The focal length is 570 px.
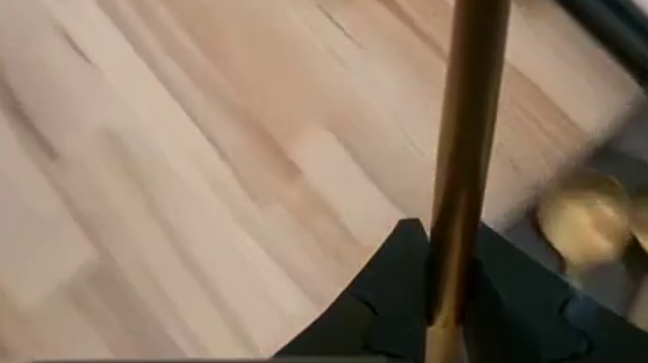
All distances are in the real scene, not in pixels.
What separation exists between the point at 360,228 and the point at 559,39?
0.137m

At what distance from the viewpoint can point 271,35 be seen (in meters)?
0.292

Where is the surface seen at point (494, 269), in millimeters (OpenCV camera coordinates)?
(25, 13, 83)

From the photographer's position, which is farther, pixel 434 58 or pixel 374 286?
pixel 434 58

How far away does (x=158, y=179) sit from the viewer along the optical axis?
0.285m

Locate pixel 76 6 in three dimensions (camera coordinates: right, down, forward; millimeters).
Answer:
(-128, -92, 310)

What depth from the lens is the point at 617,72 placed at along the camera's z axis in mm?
263

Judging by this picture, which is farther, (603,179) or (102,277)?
(102,277)

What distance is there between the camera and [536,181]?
0.259 meters

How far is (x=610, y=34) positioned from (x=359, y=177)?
14.0 cm

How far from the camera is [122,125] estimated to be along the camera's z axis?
0.293 meters

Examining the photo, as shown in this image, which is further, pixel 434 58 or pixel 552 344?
pixel 434 58

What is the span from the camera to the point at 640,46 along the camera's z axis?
249 mm

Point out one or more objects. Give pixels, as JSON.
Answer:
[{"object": "slim gold utensil", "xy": [475, 34]}]

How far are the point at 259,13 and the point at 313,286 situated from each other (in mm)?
141

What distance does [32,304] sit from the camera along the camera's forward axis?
11.06 inches

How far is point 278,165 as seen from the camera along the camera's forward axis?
27.8 centimetres

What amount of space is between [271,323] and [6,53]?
195 millimetres
